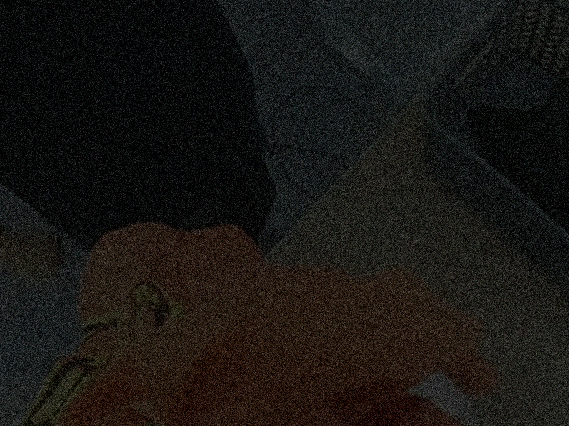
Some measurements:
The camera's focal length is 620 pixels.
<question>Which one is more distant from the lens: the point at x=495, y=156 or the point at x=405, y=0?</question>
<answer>The point at x=405, y=0 is deeper.</answer>
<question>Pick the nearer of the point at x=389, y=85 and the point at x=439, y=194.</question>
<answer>That would be the point at x=439, y=194.</answer>
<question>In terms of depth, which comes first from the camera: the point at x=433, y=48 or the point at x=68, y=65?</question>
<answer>The point at x=68, y=65 is the nearer one.</answer>
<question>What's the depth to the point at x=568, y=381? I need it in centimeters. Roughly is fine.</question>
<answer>Close to 60 cm.</answer>
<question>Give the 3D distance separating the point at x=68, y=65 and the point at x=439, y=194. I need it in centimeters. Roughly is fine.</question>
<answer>About 42 cm, straight-line.</answer>
